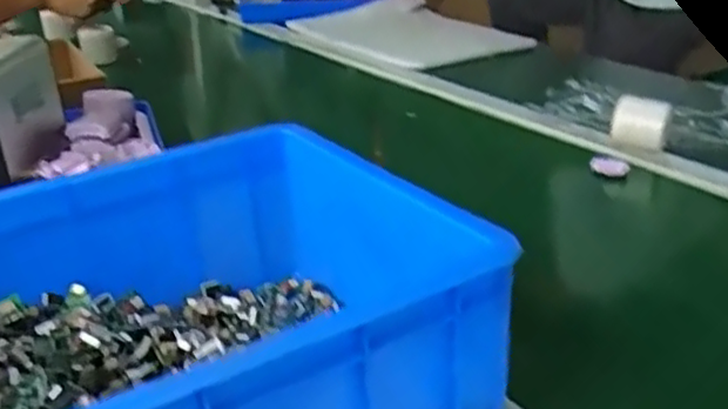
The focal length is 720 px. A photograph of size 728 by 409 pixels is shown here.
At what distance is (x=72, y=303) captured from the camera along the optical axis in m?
0.483

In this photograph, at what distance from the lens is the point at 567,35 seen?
1.613 metres

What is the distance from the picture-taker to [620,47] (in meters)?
1.462

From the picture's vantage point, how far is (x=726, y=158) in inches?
30.86

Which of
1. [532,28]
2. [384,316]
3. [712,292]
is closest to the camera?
[384,316]

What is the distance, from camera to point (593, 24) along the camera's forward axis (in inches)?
58.41

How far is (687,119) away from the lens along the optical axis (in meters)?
0.879

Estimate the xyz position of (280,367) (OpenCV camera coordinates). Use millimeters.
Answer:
(-34, 66, 294)

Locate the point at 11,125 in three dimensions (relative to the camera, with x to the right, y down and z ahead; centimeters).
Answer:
(-33.9, -7.6, 69.6)

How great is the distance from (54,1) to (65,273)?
57.3 cm

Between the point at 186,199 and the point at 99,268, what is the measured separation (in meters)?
0.075

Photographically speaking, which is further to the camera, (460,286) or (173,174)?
(173,174)

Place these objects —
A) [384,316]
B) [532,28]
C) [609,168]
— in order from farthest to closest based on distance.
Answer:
[532,28] → [609,168] → [384,316]

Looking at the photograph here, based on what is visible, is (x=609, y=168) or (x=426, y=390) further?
(x=609, y=168)

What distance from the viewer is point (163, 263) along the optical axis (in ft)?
1.723

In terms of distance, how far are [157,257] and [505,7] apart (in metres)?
1.355

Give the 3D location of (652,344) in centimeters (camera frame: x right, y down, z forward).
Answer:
(35.4, 17.2, 88.9)

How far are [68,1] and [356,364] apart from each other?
813 millimetres

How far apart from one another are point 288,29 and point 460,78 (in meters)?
0.396

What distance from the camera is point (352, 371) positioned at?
0.320 metres

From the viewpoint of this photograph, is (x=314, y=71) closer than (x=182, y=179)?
No

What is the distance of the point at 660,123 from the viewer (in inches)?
30.62

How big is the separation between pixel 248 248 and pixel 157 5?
1517 millimetres
